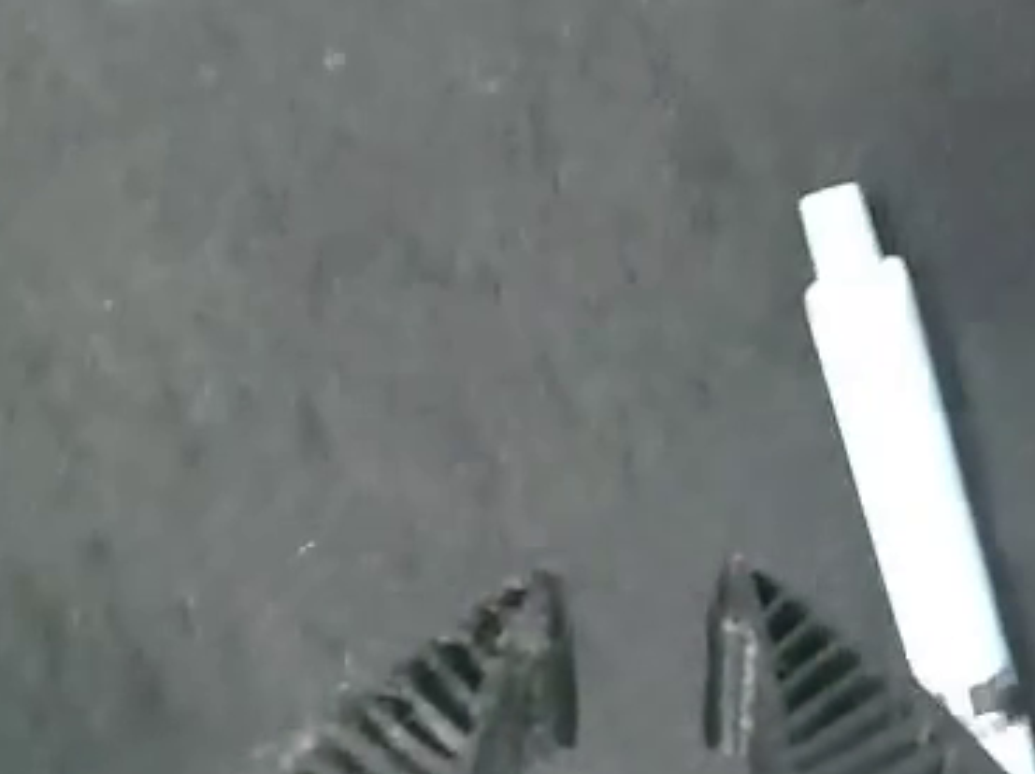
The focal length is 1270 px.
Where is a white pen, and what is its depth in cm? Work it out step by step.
Pixel: (907, 489)
Edges: (865, 521), (967, 493)
Size in the image = √((967 - 865)² + (521 - 493)²) = 106 px
Physical size ≈ 1.4 cm
Distance from the camera = focal length × physical size / size in the image = 1270 × 1.4 / 106 = 16.8 cm
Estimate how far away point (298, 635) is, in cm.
18.2
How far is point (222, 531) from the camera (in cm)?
18.0
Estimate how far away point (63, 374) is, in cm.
17.8
